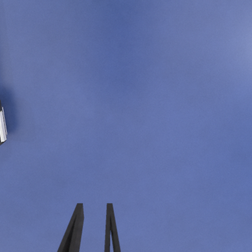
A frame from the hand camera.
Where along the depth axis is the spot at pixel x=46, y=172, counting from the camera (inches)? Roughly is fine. Approximately 8 in
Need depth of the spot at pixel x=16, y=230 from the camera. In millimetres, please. Approximately 245 mm
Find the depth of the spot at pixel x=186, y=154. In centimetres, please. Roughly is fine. Approximately 20 cm
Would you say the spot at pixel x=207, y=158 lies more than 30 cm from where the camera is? No
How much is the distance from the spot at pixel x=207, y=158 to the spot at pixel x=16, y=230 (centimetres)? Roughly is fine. Approximately 22 cm
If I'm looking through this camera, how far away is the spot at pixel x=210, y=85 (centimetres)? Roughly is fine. Approximately 17 cm
